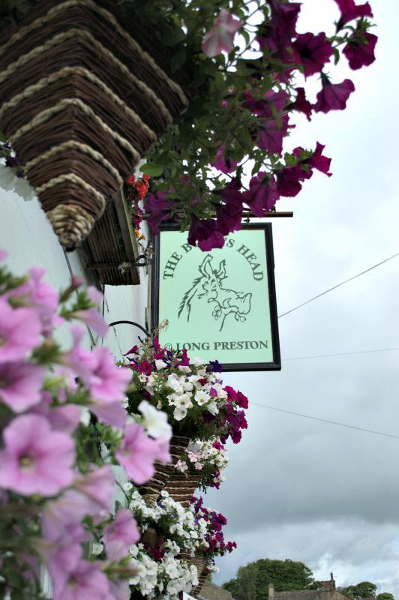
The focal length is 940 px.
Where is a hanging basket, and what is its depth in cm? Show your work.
Location: (164, 471)
Endpoints: (145, 502), (185, 436)
Apparent size = sqrt((185 - 145)^2 + (502 - 436)^2) = 77 px
True size ≈ 38.8 cm
Distance from the camera = focal length * true size / apparent size = 940 * 38.8 / 77 = 473.7 cm
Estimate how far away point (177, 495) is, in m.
5.050
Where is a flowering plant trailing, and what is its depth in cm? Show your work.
Location: (186, 392)
Endpoints: (126, 355), (244, 428)
Apparent size = sqrt((244 - 126)^2 + (428 - 355)^2) = 139 px
True size ≈ 70.3 cm
Distance from the camera = focal length * true size / apparent size = 940 * 70.3 / 139 = 475.4 cm
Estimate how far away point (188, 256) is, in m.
6.627
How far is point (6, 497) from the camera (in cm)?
257.0
